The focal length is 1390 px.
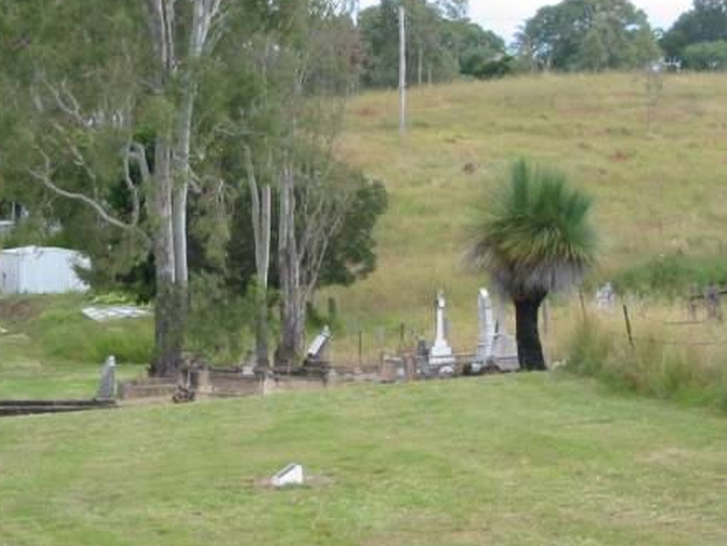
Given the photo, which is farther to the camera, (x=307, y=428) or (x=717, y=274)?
(x=717, y=274)

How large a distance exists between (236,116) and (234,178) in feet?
31.7

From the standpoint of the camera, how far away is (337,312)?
49721mm

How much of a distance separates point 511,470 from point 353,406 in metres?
5.93

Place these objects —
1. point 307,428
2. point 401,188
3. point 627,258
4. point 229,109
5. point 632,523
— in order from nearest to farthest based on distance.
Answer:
1. point 632,523
2. point 307,428
3. point 229,109
4. point 627,258
5. point 401,188

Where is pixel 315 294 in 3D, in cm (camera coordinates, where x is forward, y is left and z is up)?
(5298, 182, -81)

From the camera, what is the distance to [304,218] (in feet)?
139

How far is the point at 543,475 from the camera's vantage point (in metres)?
12.2

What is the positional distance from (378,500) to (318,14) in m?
26.8

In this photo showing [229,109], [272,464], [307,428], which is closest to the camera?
[272,464]

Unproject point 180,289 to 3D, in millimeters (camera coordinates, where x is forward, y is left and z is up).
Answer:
(28673, 3769, -340)

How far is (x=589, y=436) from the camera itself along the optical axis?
46.4 feet

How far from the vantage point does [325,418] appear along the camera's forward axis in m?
17.2

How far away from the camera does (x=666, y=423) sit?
14783 millimetres

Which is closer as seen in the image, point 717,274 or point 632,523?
point 632,523

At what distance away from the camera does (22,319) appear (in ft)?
180

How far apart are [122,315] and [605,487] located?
40.7m

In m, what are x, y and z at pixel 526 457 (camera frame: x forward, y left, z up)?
(13.19, -1.53, -1.74)

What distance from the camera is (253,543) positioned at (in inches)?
404

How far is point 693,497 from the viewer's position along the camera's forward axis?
10.9 m

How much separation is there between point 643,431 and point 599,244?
8.02m

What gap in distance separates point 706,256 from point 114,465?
4346 cm

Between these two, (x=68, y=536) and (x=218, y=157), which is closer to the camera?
(x=68, y=536)
